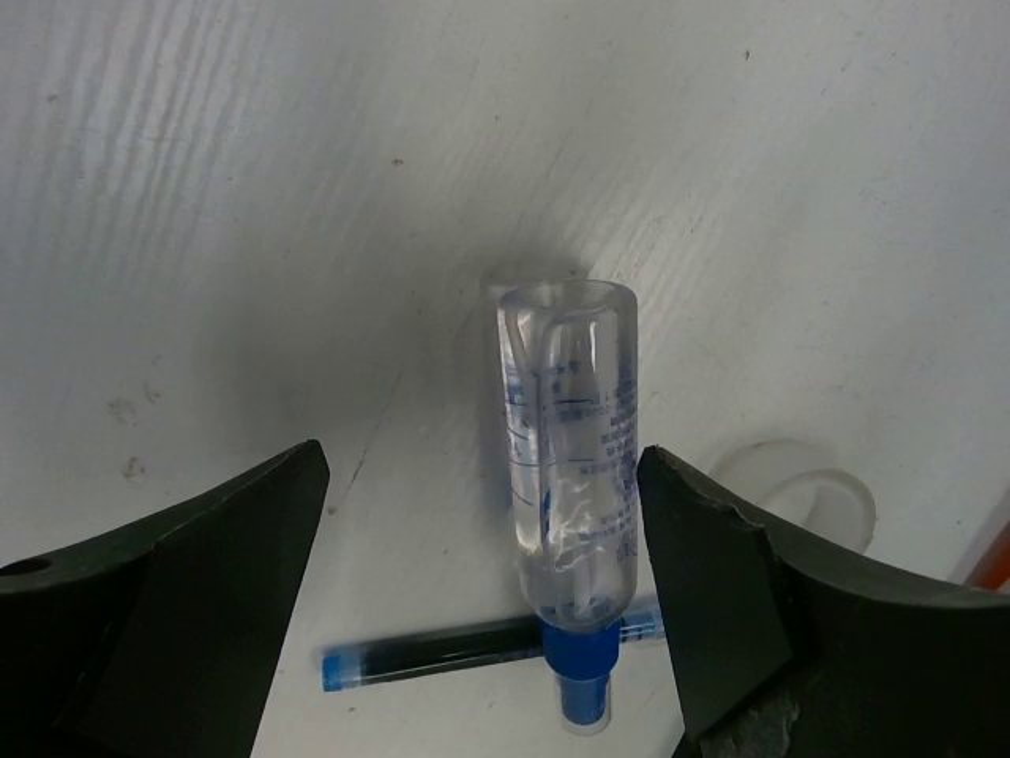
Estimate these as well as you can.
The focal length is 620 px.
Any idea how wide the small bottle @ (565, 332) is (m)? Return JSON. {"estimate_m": 0.029}
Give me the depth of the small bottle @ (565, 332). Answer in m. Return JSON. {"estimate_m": 0.125}
